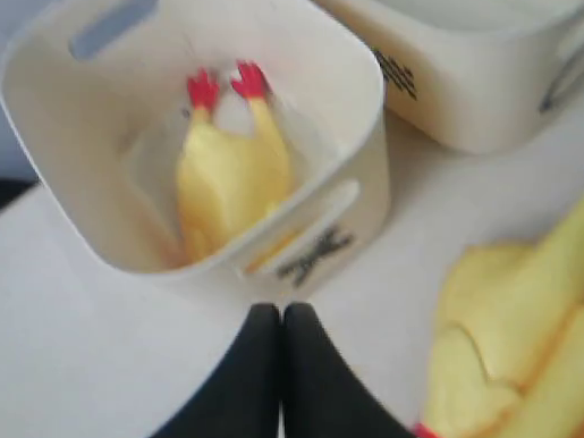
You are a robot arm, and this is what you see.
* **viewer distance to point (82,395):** 16.0 in
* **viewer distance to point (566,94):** 14.9 in
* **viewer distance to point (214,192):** 14.2 in
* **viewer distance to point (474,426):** 10.6 in
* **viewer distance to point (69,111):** 16.3 in
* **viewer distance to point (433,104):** 14.1 in
